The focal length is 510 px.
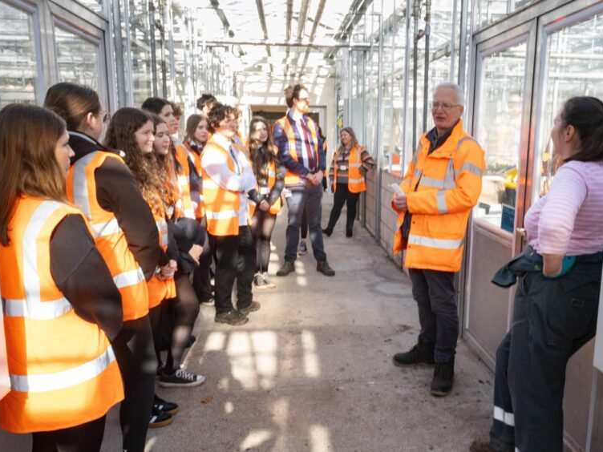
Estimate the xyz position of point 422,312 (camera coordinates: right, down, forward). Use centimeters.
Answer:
(75, 53, 312)

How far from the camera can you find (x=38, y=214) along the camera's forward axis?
1349 mm

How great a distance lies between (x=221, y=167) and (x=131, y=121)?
151cm

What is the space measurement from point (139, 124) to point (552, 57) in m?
2.05

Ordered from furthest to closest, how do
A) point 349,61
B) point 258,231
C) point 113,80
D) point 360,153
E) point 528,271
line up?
point 349,61
point 360,153
point 258,231
point 113,80
point 528,271

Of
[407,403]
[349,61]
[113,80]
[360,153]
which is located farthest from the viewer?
[349,61]

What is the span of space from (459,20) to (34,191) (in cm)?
318

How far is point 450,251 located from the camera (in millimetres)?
2757

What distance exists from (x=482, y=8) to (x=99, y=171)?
9.02 ft

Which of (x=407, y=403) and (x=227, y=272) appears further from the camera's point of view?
(x=227, y=272)

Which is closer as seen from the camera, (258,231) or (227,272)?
(227,272)

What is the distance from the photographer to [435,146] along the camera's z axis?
2.81 metres

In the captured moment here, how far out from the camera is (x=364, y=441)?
2.49 m

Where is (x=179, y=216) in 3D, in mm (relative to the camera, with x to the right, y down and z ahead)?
(-736, -56, 3032)

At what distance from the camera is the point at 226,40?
8551 millimetres

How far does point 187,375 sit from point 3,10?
6.98ft

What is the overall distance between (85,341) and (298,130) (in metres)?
3.96

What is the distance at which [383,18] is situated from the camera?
6.61 metres

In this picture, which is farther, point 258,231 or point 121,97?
point 258,231

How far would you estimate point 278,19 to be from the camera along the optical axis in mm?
9338

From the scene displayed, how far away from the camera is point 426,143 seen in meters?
2.89

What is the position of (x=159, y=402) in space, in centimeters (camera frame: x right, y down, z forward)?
(-76, 95, 270)

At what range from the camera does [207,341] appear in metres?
3.70
